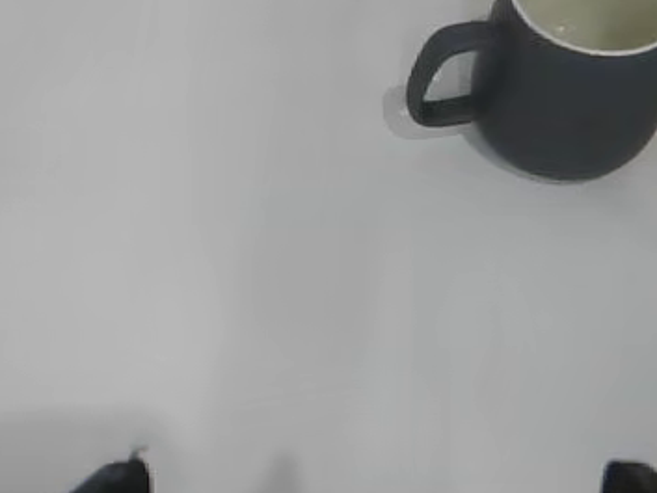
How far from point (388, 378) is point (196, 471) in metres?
0.085

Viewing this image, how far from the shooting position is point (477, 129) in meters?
0.451

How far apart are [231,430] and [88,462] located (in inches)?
2.19

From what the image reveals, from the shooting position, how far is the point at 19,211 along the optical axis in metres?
0.421

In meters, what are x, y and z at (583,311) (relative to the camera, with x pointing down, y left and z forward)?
(0.028, -0.110, 0.392)

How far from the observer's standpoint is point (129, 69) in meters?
0.473

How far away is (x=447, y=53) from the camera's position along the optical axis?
1.325ft

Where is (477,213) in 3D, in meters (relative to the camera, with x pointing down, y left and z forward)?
(-0.015, -0.069, 0.422)

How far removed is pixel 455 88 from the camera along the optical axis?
1.499 ft

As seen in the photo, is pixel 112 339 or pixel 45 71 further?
pixel 45 71

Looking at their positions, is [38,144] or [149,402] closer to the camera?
[149,402]

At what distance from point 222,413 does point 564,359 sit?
0.470 feet

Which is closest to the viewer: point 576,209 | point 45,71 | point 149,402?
point 149,402

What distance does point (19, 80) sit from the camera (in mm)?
467

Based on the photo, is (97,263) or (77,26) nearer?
(97,263)

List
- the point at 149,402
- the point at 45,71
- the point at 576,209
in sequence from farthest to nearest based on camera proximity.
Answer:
the point at 45,71, the point at 576,209, the point at 149,402

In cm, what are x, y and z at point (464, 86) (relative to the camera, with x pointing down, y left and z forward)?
(-8.0, -6.8, 45.8)

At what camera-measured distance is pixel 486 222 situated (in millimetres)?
420

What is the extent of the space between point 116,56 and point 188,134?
6.6 cm

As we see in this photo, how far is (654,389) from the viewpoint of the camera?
371 mm

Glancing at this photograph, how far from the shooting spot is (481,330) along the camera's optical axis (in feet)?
1.268

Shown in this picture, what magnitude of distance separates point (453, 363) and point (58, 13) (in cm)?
28.4

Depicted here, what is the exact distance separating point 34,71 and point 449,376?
0.858 feet
